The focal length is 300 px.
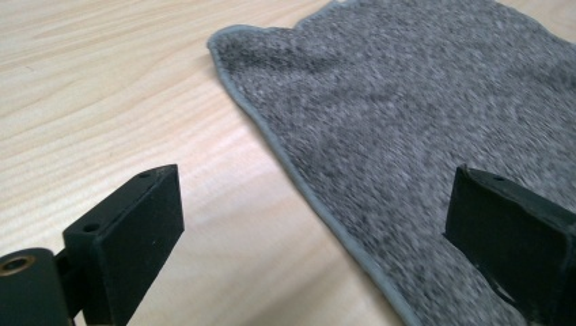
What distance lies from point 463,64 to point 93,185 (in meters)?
0.252

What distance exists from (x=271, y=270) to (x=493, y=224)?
9.0 centimetres

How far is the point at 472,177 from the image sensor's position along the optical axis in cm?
8.4

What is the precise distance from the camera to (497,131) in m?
0.189

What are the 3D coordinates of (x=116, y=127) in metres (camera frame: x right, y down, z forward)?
(-0.094, -0.020, 0.161)

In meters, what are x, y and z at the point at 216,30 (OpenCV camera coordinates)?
(-0.050, -0.093, 0.207)

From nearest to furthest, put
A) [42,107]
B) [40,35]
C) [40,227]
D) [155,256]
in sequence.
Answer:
[155,256], [40,227], [42,107], [40,35]

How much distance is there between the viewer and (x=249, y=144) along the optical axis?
6.47 inches

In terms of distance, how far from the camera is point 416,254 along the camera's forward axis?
145 millimetres

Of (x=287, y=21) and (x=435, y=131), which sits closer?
(x=435, y=131)

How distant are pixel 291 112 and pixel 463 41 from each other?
0.160m

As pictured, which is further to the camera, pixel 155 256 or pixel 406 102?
pixel 406 102

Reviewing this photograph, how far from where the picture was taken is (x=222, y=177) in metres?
0.153

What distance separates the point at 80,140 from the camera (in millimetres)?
155

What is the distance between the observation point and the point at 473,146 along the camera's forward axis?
0.592 feet

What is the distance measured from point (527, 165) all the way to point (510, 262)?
13.8 cm

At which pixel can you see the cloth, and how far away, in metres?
(421,116), 0.188 metres

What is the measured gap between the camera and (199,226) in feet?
0.459
